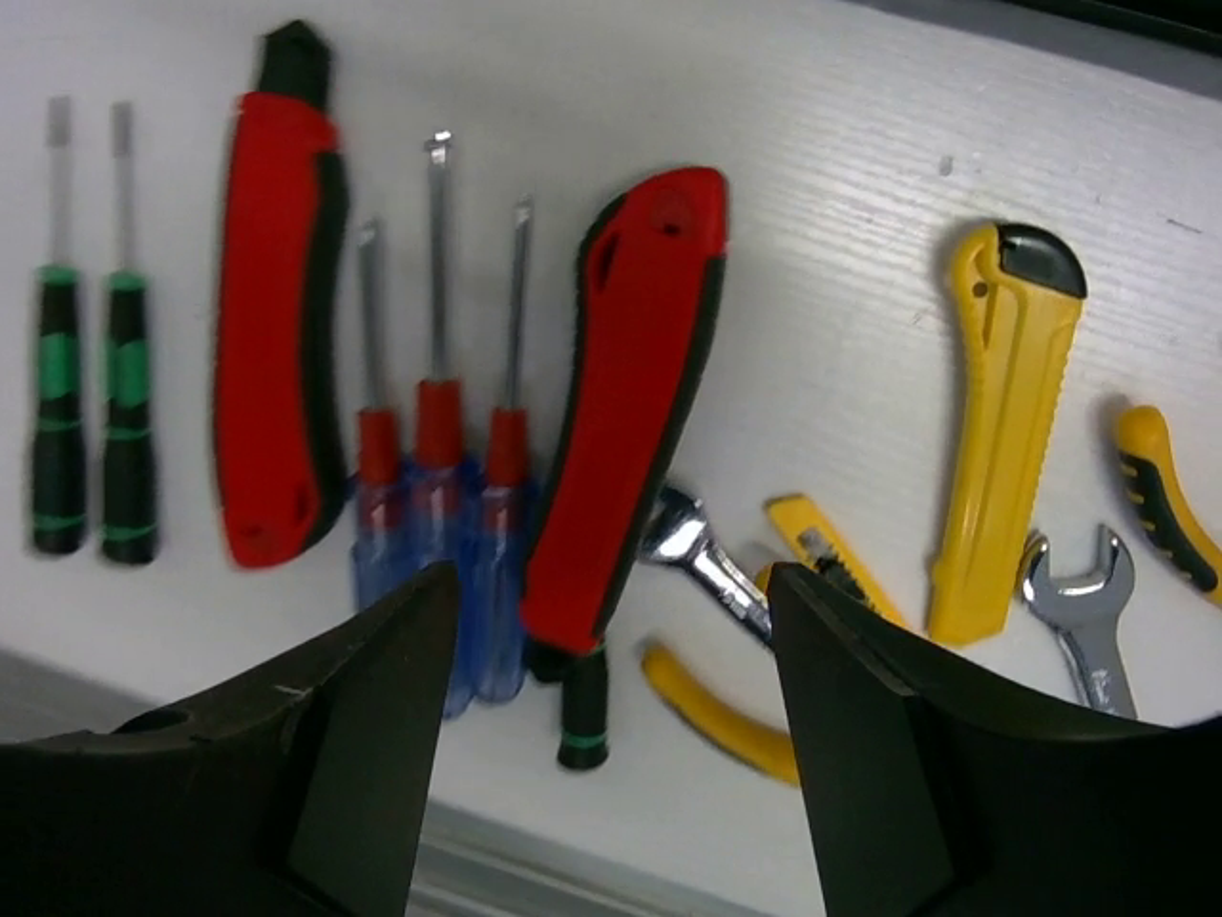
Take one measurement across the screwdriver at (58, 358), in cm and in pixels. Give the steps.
Real size ≈ 14.5 cm
Opposite edges: (58, 98), (58, 554)
Apparent size = 554 − 98 = 456 px
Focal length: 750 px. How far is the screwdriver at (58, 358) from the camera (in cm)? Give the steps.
Distance from the camera = focal length × real size ÷ apparent size = 750 × 14.5 ÷ 456 = 23.8 cm
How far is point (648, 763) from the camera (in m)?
0.27
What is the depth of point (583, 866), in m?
0.29
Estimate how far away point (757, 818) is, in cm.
27.3
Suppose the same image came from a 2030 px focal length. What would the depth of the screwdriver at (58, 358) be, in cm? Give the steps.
Distance from the camera = focal length × real size ÷ apparent size = 2030 × 14.5 ÷ 456 = 64.6 cm
